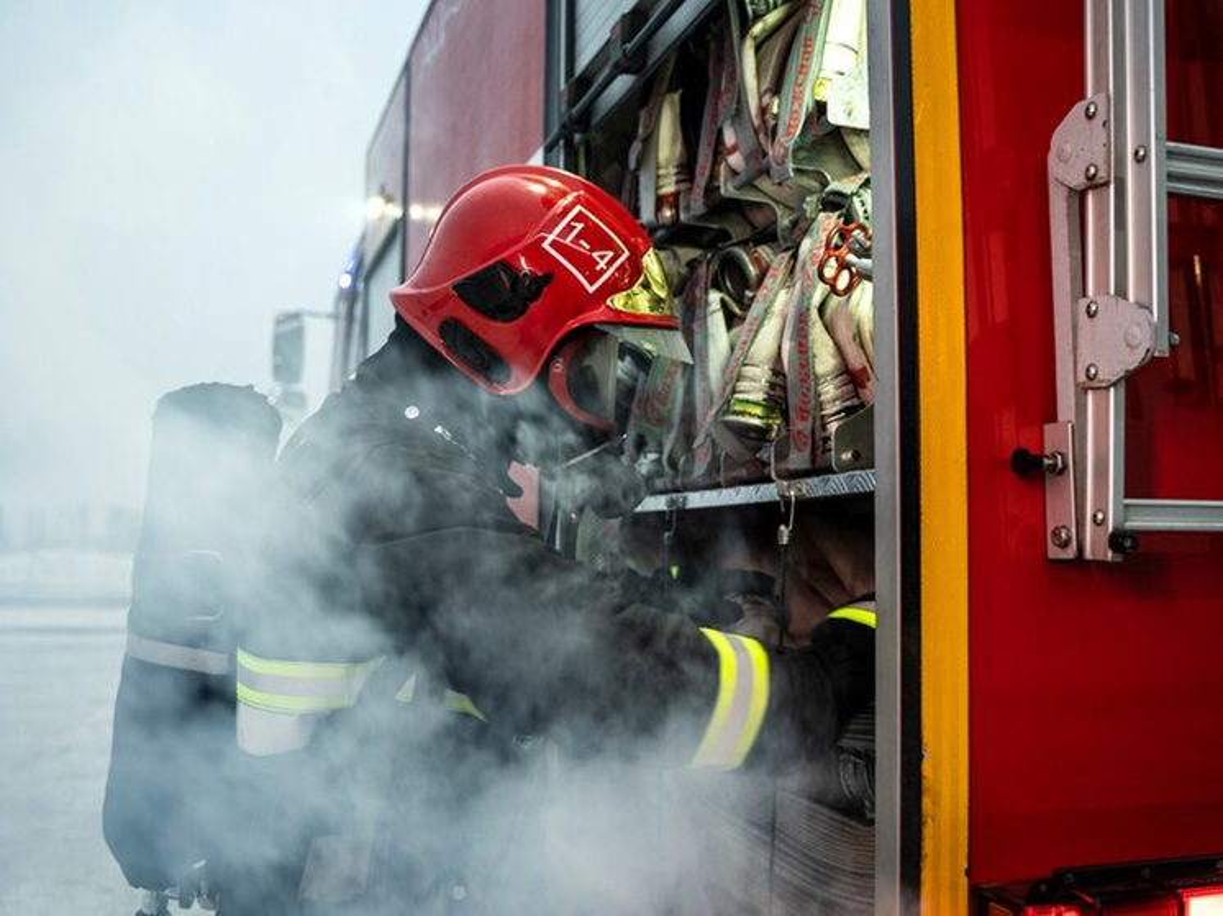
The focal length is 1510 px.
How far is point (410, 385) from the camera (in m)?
1.71
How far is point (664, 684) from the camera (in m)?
1.43
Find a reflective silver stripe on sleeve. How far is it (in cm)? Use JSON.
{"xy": [735, 702], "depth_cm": 143.5}
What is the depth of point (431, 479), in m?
1.49
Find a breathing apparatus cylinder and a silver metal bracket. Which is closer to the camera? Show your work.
Breathing apparatus cylinder: pixel (186, 634), depth ≈ 164.8 cm
Silver metal bracket: pixel (1059, 495), depth ≈ 125.8 cm
Comparison: 125.8 < 164.8
Closer to the camera: silver metal bracket
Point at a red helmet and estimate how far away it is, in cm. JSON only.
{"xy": [535, 277], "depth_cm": 173.3}
